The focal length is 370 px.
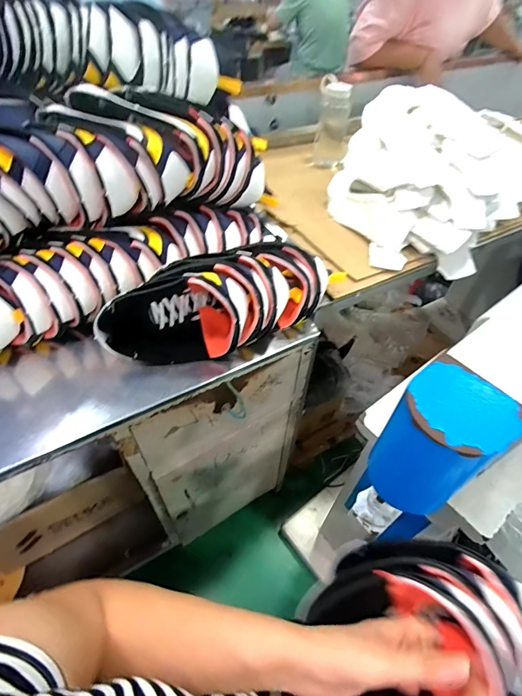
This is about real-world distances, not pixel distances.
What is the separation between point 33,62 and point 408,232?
28.54 inches

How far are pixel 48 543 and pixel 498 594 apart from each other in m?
1.088

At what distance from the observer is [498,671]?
33.5cm

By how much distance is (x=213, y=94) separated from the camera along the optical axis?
667mm

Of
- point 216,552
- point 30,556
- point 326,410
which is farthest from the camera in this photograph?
point 326,410

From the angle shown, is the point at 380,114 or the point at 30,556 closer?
the point at 380,114

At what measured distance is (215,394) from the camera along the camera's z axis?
625 millimetres

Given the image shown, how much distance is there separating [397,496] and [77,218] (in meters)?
0.600

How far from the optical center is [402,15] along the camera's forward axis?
44.44 inches

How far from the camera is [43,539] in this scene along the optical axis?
97.1cm

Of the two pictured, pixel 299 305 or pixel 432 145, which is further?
pixel 432 145

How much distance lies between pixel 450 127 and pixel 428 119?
0.055 m

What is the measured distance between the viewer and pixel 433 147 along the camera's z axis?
773mm

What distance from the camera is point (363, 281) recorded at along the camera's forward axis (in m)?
0.717

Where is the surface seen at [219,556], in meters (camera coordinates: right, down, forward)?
(-0.128, 0.651, 1.139)

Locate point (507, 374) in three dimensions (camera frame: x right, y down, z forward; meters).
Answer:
(0.238, 0.026, 0.352)

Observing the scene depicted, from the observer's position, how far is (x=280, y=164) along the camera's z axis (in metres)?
1.090

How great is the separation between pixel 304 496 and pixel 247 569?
30.3cm

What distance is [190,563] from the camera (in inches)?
44.26

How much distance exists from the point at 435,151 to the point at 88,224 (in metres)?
0.700

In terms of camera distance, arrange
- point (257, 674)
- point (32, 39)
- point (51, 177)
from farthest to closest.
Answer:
point (32, 39), point (51, 177), point (257, 674)

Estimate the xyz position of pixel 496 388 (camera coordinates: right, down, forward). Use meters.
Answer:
(0.215, 0.037, 0.333)

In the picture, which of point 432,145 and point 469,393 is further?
point 432,145
